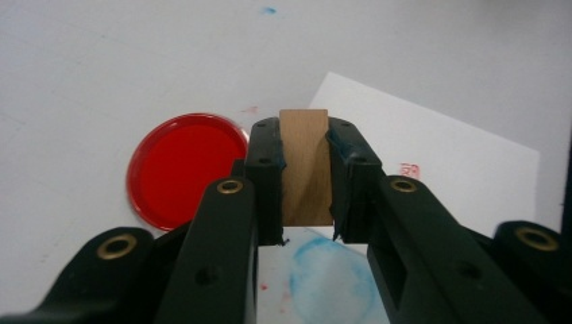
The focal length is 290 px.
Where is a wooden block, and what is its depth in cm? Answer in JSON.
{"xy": [306, 177], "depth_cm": 10.1}
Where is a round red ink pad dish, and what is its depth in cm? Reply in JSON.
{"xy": [188, 151], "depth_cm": 17.9}
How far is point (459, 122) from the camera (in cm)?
19.0
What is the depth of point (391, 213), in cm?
7.0
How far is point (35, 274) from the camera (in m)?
0.167
